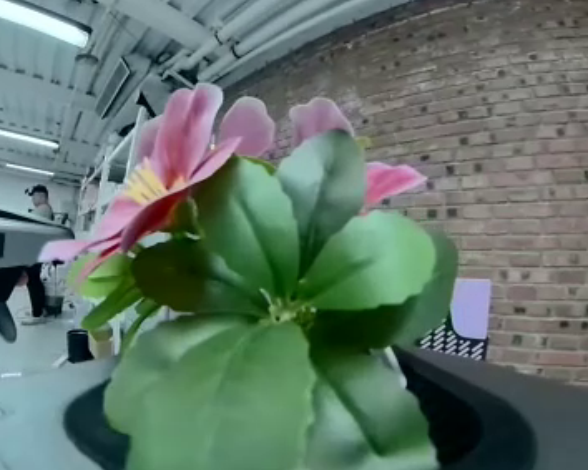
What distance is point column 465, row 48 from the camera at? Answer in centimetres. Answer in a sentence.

From the viewpoint of this photo, point column 465, row 48 is 87.7 centimetres away.

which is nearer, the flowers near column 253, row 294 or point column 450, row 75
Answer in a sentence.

Weighing the flowers near column 253, row 294 against point column 450, row 75 for camera distance, the nearer is the flowers near column 253, row 294.

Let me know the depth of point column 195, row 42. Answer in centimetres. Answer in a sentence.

The depth of point column 195, row 42 is 158.7 centimetres.

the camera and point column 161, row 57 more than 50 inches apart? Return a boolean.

True

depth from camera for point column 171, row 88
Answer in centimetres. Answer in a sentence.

Relative to the camera, point column 171, row 88 sits at a depth of 199.1 centimetres.

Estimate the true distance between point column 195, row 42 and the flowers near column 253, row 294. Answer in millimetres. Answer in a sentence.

The distance from point column 195, row 42 to the flowers near column 253, row 294 is 2273 millimetres.

